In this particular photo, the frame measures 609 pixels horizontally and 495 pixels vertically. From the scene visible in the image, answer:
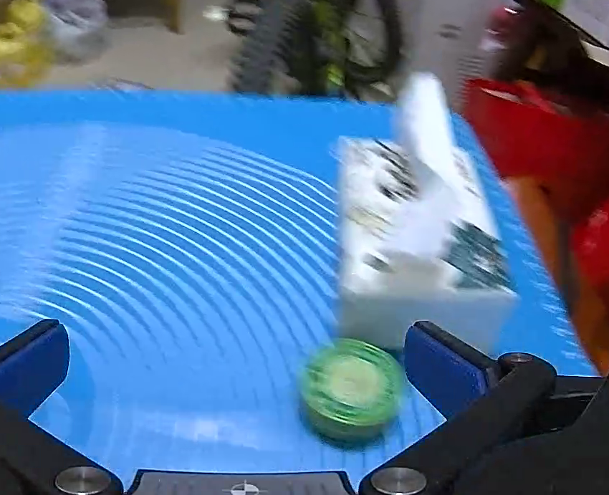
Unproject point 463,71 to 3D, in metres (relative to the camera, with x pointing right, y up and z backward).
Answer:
(0.431, 0.457, -1.334)

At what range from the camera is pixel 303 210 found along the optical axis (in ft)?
1.22

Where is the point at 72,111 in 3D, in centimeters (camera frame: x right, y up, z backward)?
(-21.1, 12.3, -44.7)

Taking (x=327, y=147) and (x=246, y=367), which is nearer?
(x=246, y=367)

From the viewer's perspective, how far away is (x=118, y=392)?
0.25 metres

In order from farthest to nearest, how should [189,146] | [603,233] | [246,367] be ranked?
[603,233] → [189,146] → [246,367]

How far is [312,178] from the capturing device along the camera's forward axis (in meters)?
0.40

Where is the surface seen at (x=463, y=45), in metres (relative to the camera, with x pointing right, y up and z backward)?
(0.424, 0.515, -1.289)

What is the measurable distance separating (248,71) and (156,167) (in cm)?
20.5

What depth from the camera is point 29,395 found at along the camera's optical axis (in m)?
0.10

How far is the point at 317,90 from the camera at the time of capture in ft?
2.48

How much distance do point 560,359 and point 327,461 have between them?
0.16m

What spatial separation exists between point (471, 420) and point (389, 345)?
20.9 centimetres

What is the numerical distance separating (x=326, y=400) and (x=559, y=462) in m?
0.19

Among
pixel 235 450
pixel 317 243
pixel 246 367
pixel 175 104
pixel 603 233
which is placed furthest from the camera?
pixel 603 233

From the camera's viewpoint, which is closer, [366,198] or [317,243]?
[366,198]

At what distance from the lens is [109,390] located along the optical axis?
0.25 m

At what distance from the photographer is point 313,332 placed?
29.5 cm

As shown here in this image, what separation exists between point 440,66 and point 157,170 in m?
1.14

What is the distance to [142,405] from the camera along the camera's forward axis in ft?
0.81

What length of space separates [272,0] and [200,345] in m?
0.50

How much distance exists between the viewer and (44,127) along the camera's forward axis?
16.54 inches
